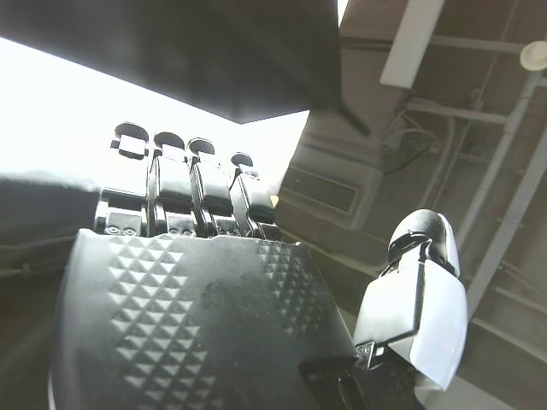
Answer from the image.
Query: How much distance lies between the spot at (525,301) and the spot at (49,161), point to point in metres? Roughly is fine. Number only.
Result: 2.8
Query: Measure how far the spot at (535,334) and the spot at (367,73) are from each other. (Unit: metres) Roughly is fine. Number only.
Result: 2.4
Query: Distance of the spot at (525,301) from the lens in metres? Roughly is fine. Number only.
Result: 2.1
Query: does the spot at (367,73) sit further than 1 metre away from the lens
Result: yes
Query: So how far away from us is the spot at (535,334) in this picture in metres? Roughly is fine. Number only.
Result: 2.1
